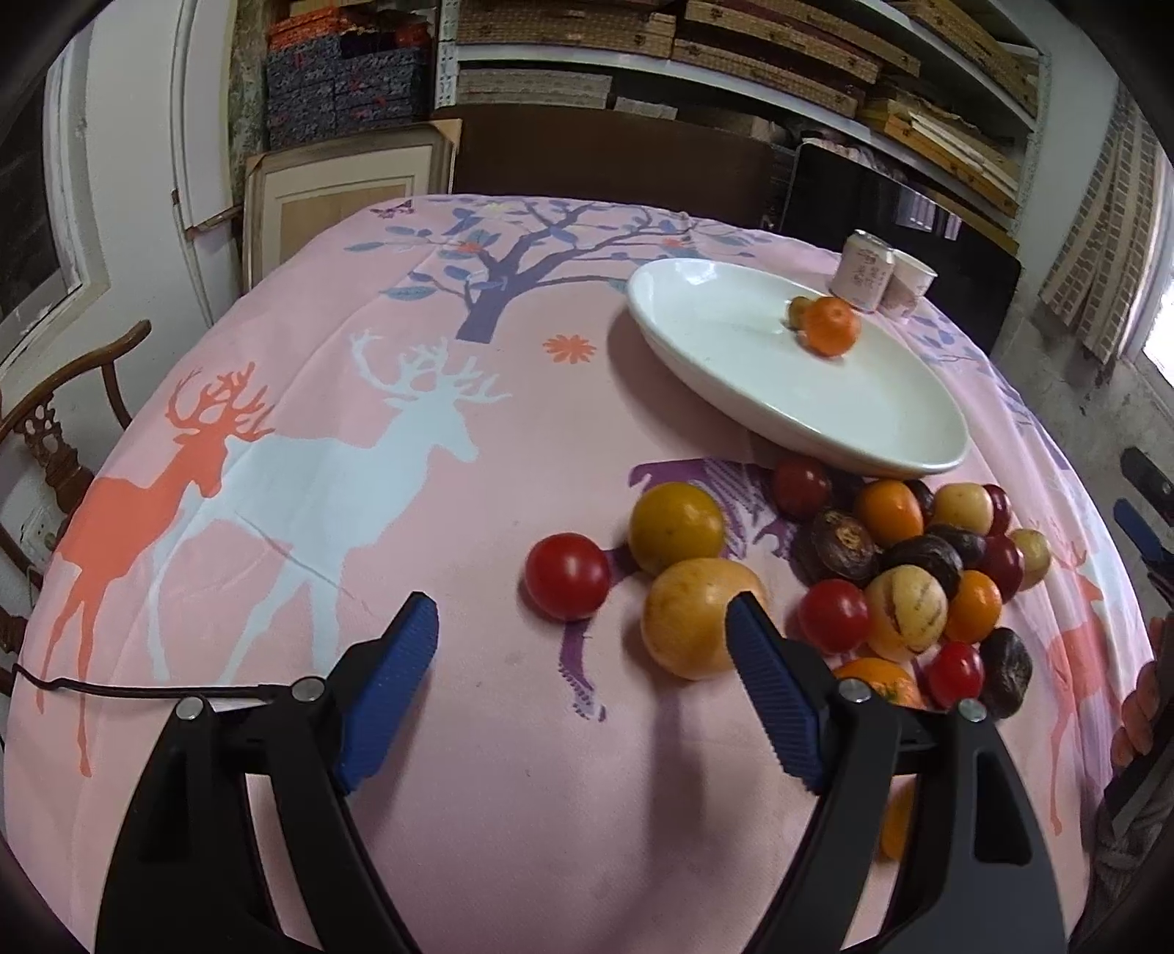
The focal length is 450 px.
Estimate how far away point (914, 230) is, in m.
0.872
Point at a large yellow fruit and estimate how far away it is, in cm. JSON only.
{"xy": [682, 624], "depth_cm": 13.0}
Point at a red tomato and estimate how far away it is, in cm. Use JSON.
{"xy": [569, 574], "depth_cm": 14.5}
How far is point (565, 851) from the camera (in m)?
0.102
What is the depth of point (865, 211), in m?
0.870
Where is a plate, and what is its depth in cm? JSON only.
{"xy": [874, 412], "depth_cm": 26.4}
